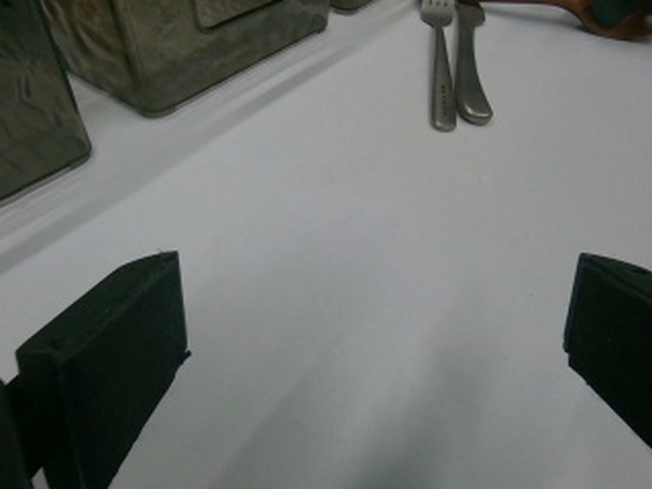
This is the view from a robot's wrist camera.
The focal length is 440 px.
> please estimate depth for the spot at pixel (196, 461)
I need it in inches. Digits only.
4.7
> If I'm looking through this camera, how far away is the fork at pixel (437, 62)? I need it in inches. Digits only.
10.6
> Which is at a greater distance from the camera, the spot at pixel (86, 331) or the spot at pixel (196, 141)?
spot at pixel (196, 141)
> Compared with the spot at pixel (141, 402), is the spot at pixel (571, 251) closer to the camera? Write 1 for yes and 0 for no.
0
